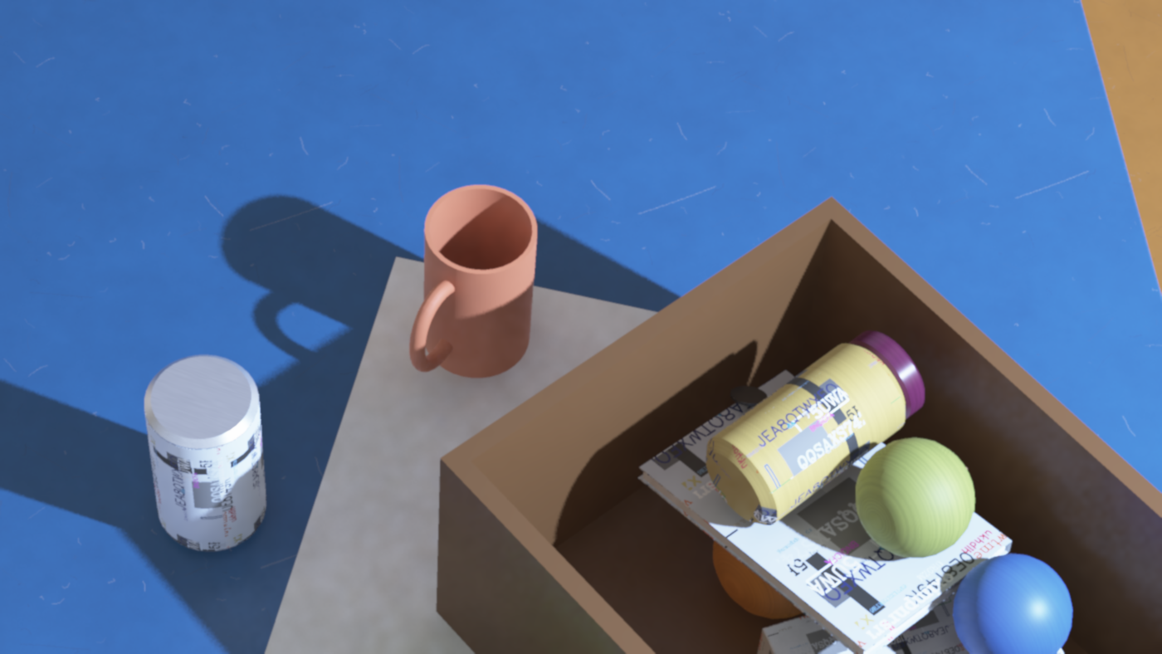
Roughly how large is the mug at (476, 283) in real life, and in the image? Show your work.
True size ≈ 12.7 cm
Endpoints: (465, 376), (488, 186)
Size in the image = √((488 − 465)² + (376 − 186)²) = 191 px
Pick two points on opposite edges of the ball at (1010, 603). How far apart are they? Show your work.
True size ≈ 6.5 cm
Endpoints: (954, 603), (1071, 603)
Size in the image = 1071 − 954 = 117 px
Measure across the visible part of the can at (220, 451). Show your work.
True size ≈ 6.4 cm
Endpoints: (151, 457), (261, 448)
Size in the image = √((261 − 151)² + (457 − 448)²) = 110 px
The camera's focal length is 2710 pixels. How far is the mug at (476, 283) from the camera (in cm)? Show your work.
Depth = focal length × true size ÷ size in the image = 2710 × 12.7 ÷ 191 = 180.2 cm
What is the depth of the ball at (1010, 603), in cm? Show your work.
Depth = focal length × true size ÷ size in the image = 2710 × 6.5 ÷ 117 = 150.6 cm
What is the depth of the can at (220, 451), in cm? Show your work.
Depth = focal length × true size ÷ size in the image = 2710 × 6.4 ÷ 110 = 157.7 cm
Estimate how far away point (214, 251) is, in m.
1.783
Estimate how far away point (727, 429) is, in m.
1.547
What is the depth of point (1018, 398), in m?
1.551
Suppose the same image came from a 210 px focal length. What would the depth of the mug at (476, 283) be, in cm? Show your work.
Depth = focal length × true size ÷ size in the image = 210 × 12.7 ÷ 191 = 14.0 cm
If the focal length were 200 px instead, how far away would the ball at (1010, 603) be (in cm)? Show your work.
Depth = focal length × true size ÷ size in the image = 200 × 6.5 ÷ 117 = 11.1 cm
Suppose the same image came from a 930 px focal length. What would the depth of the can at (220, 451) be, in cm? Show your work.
Depth = focal length × true size ÷ size in the image = 930 × 6.4 ÷ 110 = 54.1 cm
